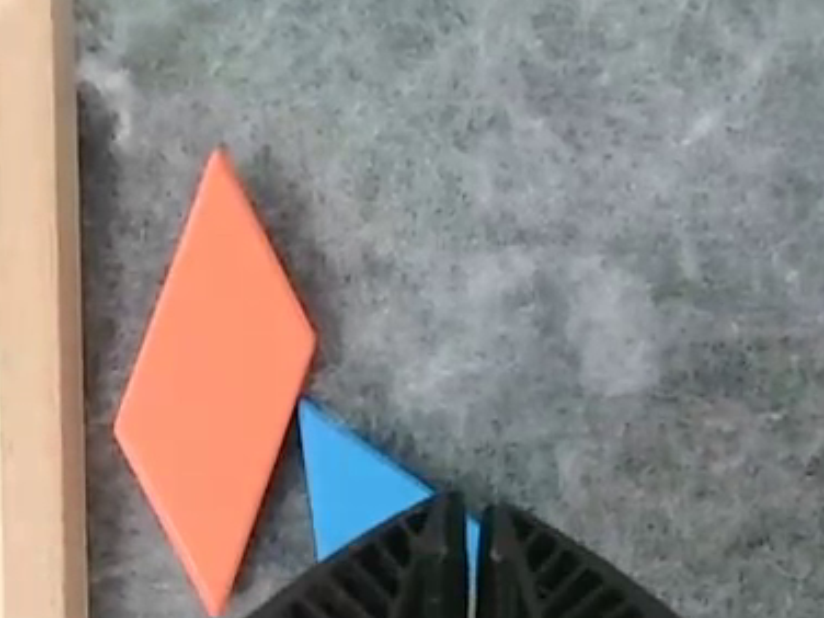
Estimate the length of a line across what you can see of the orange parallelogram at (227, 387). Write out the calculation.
Actual size: about 2.5 cm
Opposite edges: (140, 356), (294, 412)
Size in the image = sqrt((294 - 140)^2 + (412 - 356)^2) = 164 px
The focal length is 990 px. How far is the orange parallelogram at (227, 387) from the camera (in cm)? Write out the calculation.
Distance from the camera = focal length * actual size / size in the image = 990 * 2.5 / 164 = 15.1 cm
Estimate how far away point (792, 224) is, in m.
0.17
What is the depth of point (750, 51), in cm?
17.4
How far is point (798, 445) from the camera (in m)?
0.17
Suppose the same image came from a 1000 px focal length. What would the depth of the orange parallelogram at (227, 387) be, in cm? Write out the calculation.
Distance from the camera = focal length * actual size / size in the image = 1000 * 2.5 / 164 = 15.2 cm
